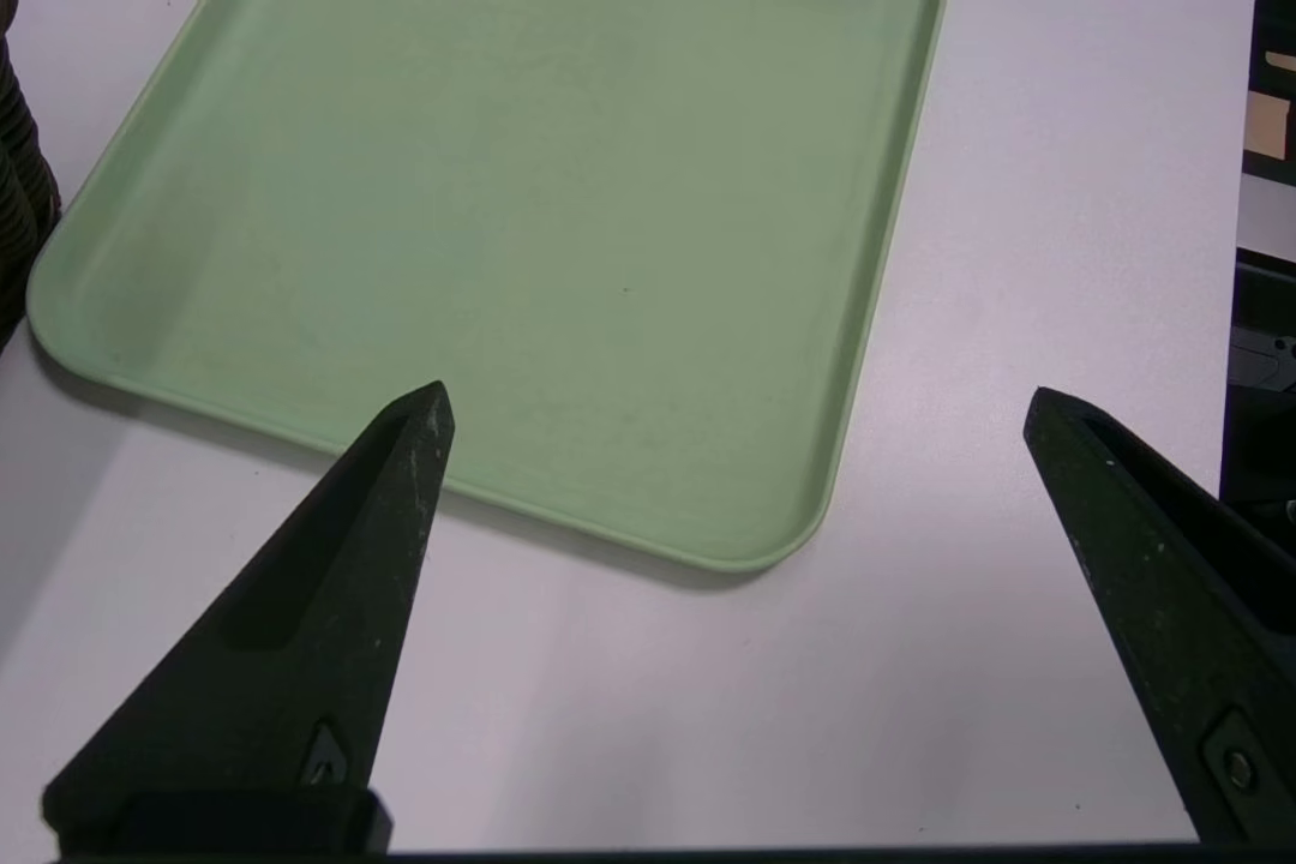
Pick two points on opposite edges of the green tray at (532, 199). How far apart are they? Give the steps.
Real size ≈ 27.4 cm
Opposite edges: (125, 123), (874, 296)
Size in pixels = √((874 - 125)² + (296 - 123)²) = 769 px
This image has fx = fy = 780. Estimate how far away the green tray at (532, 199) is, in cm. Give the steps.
Distance = focal length × real size / size in pixels = 780 × 27.4 / 769 = 27.8 cm
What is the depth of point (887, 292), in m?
0.29
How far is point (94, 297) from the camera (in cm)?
25.9
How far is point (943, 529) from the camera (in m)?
0.26
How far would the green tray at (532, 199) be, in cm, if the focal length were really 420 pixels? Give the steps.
Distance = focal length × real size / size in pixels = 420 × 27.4 / 769 = 15.0 cm
